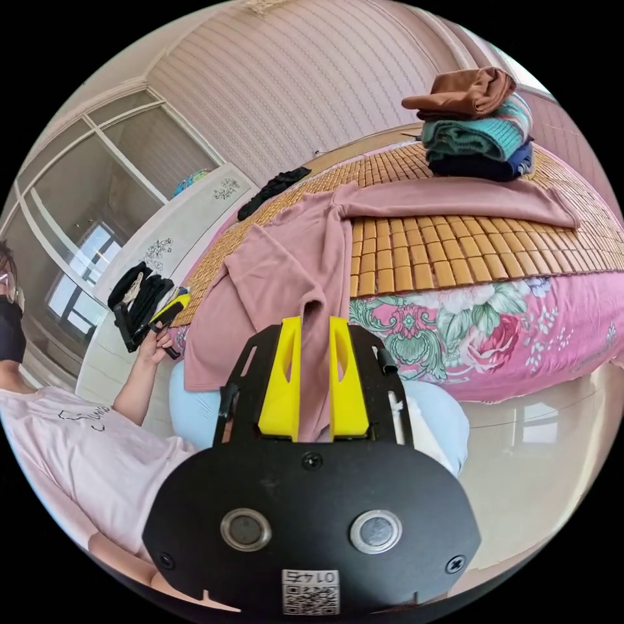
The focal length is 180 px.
What's the depth of the spot at pixel column 208, row 436 in this frame?
Answer:
Maybe 370 mm.
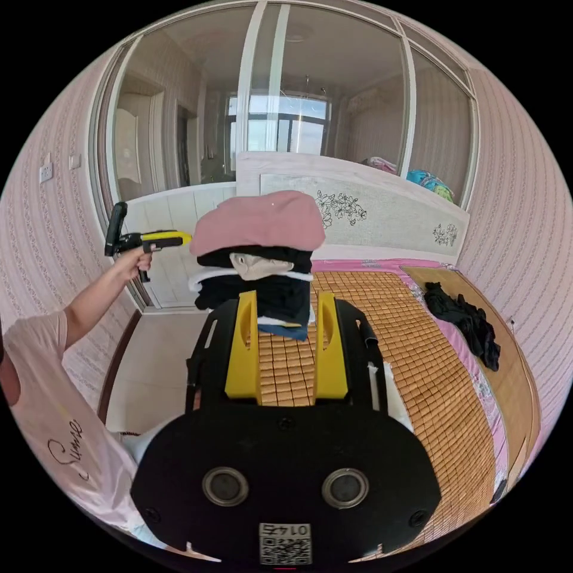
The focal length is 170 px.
What's the depth of the spot at pixel column 325, row 248 in this frame?
Answer:
Maybe 915 mm.
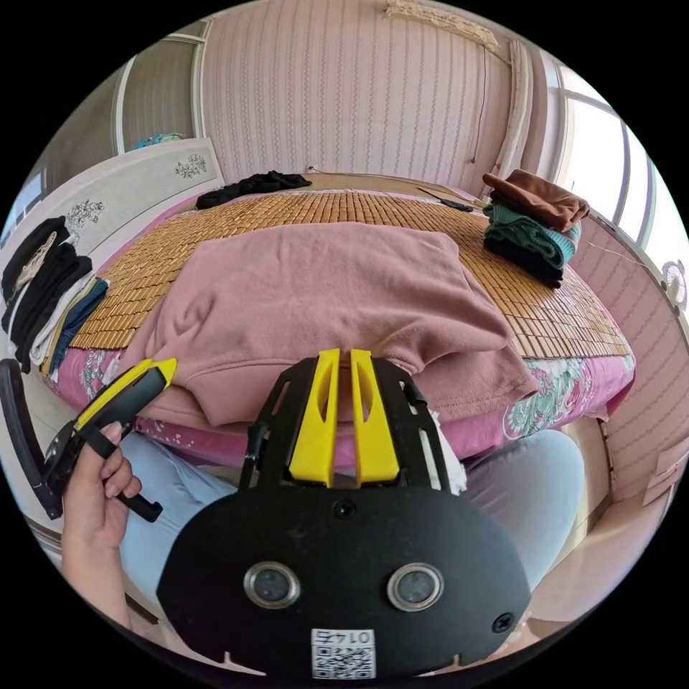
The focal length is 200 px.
What's the depth of the spot at pixel column 214, row 278 in this frame?
Answer:
Maybe 217 mm.
